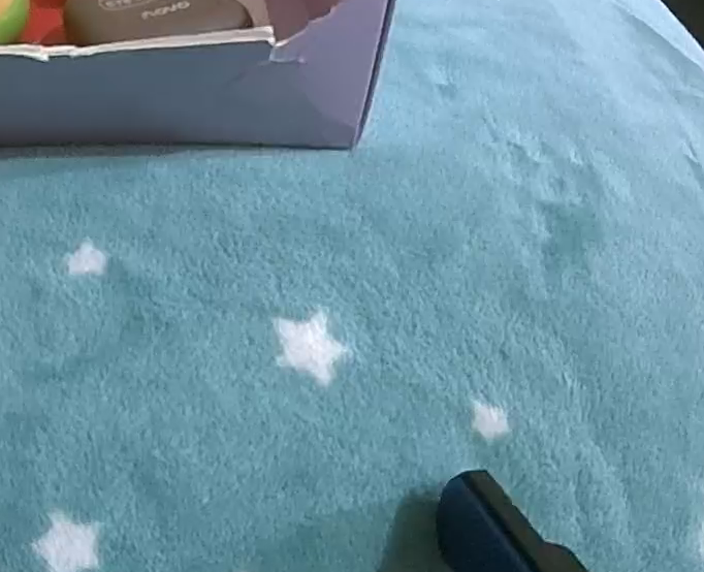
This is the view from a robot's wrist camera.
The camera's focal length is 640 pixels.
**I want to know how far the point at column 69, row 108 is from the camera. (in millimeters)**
134

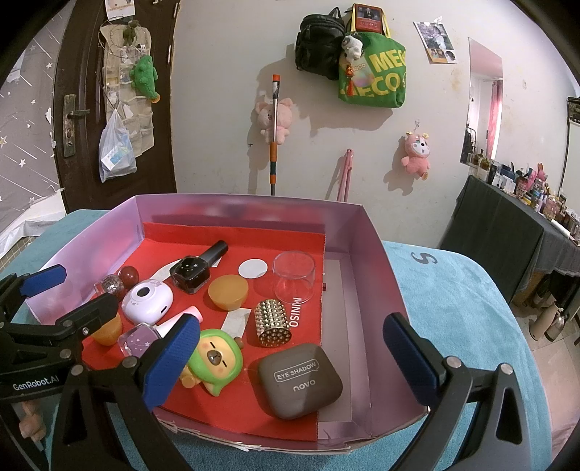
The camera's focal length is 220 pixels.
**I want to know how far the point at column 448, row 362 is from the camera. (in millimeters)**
60

